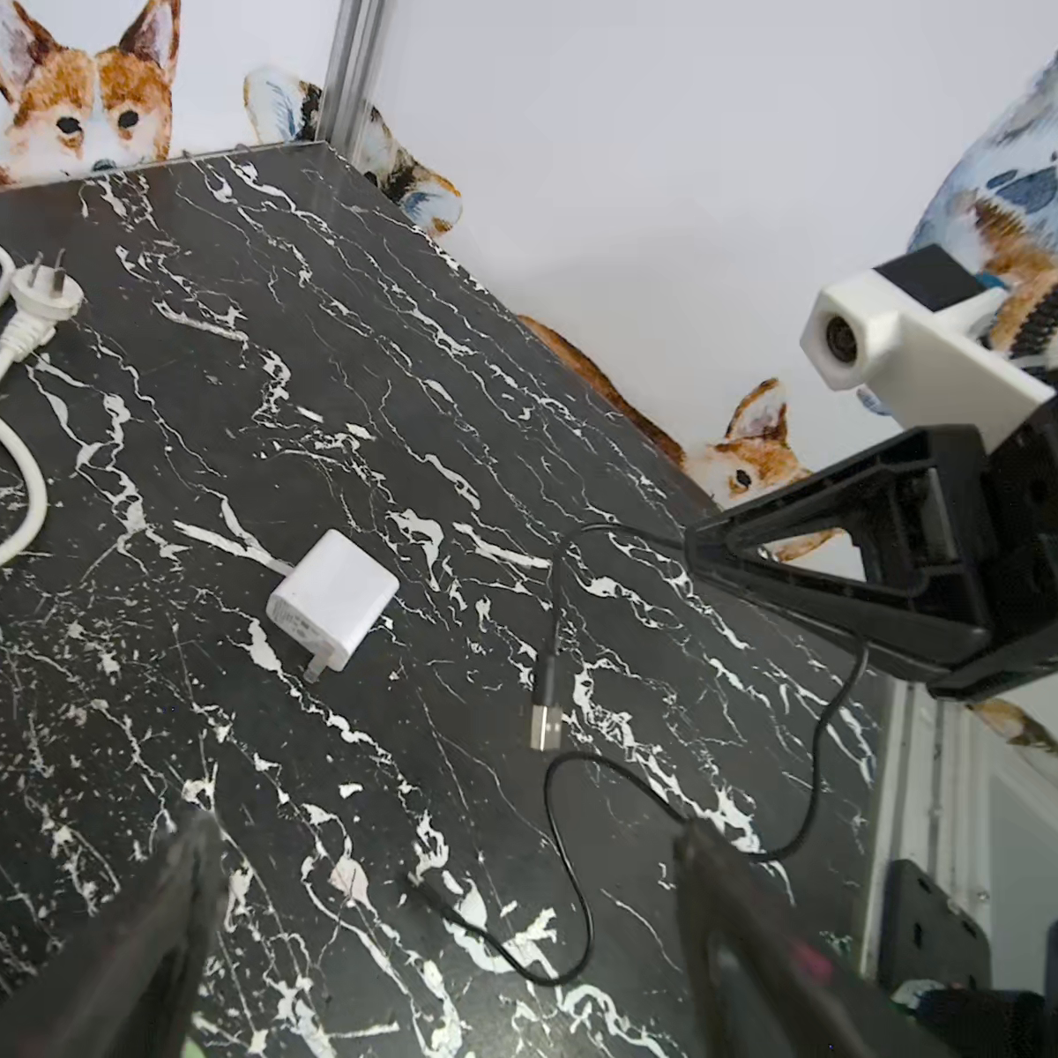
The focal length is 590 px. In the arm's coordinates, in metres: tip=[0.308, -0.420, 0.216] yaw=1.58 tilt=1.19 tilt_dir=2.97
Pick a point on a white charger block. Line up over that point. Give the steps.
White charger block: at (336, 592)
Where the gripper would land: (244, 954)
Gap right in the image ~ 0.010 m
Gap up in the image ~ 0.142 m
Image right, in the arm's axes = (cos(yaw), sin(yaw)) = (cos(1.58), sin(1.58)) = (-0.009, 1.000)
Image up, in the arm's axes = (-sin(yaw), cos(yaw)) = (-1.000, -0.009)
Move = gap right * image right + gap up * image up = 0.010 * (-0.009, 1.000) + 0.142 * (-1.000, -0.009) = (-0.142, 0.009) m
Target = tip + move = (0.308, -0.420) + (-0.142, 0.009) = (0.166, -0.411) m
Length of the move = sqrt((-0.142)**2 + 0.009**2) = 0.142 m
Lined up to begin with (within 0.02 m)? 0.142 >= 0.02, so no
